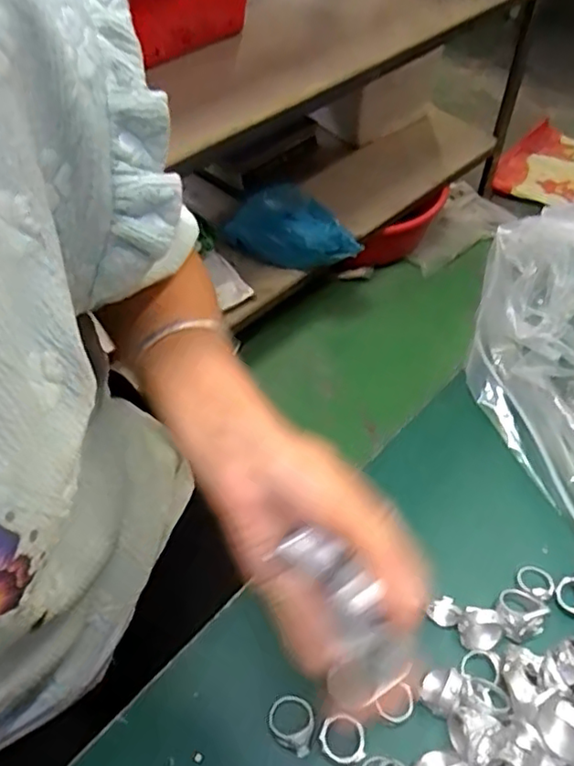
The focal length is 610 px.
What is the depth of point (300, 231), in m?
1.266
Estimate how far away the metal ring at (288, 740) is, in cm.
31.4
